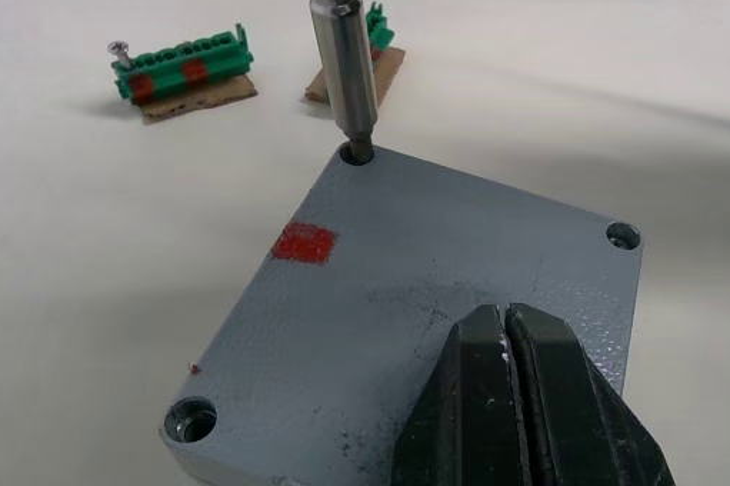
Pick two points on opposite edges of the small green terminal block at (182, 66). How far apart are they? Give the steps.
Real size ~ 4.6 cm
Endpoints: (118, 86), (248, 46)
Apparent size = sqrt((248 - 118)**2 + (86 - 46)**2) = 136 px
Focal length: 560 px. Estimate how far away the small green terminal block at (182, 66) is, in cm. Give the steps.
Distance = focal length * real size / apparent size = 560 * 4.6 / 136 = 18.9 cm
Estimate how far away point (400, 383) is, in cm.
9.1
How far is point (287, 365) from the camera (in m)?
0.091
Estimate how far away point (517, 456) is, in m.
0.062
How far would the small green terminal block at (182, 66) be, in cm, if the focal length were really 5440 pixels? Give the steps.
Distance = focal length * real size / apparent size = 5440 * 4.6 / 136 = 184.0 cm
